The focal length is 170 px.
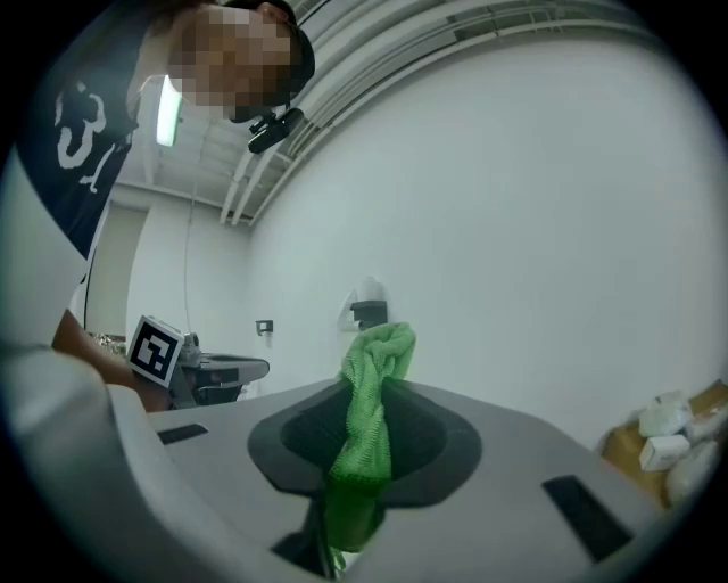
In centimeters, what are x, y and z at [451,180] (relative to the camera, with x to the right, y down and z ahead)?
(34.7, -45.1, 59.7)

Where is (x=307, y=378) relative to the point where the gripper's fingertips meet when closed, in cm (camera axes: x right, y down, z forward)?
(-38.9, 54.3, 95.4)

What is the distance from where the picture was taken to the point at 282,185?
1.961 m

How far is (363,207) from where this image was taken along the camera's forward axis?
2.965 ft

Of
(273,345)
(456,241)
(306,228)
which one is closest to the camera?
(456,241)

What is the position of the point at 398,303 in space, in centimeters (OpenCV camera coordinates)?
(13.2, 5.3, 69.6)

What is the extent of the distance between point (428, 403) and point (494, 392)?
0.581 m

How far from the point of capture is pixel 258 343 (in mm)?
1797

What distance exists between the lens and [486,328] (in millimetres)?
476

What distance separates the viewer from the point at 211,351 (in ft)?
6.091

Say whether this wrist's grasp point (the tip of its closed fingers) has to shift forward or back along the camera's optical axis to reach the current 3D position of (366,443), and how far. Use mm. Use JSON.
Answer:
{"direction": "back", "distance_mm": 24}

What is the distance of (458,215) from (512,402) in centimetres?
66.2

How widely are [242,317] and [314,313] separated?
6.809 feet

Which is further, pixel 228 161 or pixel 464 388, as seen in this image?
pixel 228 161

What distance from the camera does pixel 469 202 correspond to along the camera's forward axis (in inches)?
21.52

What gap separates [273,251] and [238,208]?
1319 mm

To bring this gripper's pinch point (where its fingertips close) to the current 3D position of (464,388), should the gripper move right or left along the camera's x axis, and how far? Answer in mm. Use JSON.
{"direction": "right", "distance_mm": 337}

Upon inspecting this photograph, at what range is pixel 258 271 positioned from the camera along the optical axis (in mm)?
2031

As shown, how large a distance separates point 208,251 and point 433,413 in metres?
3.345

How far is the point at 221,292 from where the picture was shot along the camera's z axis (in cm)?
219.0

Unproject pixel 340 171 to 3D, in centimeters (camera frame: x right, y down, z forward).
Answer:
(-18.8, -87.3, 111.3)

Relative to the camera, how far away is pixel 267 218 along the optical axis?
2143mm

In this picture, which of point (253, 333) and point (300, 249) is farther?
point (253, 333)

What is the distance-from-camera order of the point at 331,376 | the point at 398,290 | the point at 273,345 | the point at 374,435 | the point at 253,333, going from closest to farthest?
the point at 374,435
the point at 398,290
the point at 331,376
the point at 273,345
the point at 253,333

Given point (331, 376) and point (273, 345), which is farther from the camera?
point (273, 345)

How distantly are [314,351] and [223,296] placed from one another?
2.208 meters

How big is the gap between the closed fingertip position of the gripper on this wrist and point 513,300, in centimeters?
56.2
